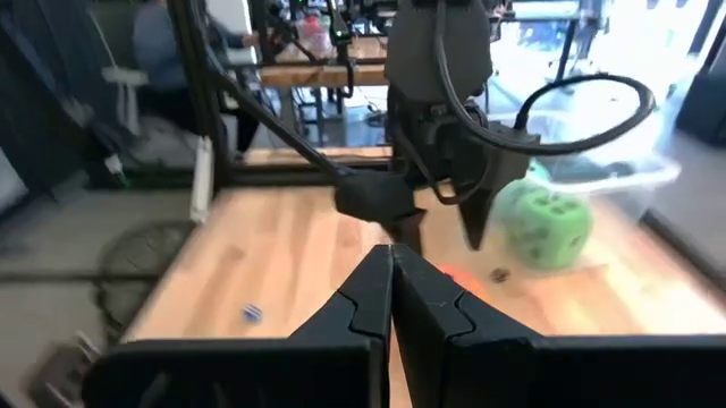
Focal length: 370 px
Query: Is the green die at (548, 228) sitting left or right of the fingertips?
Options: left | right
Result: right
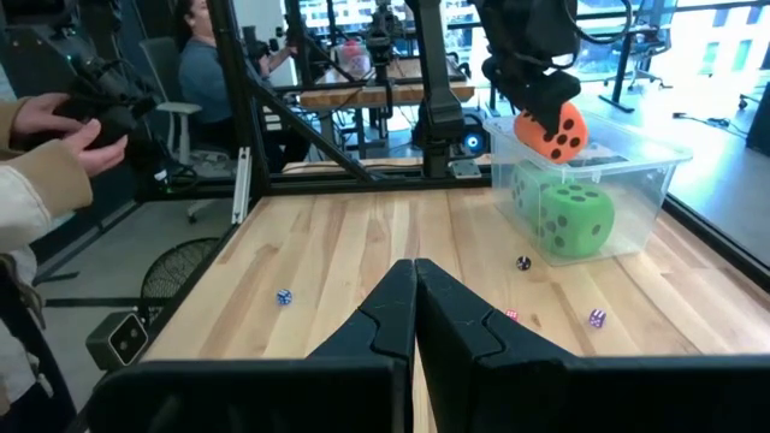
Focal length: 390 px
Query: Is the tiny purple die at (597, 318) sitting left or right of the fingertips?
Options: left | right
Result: right
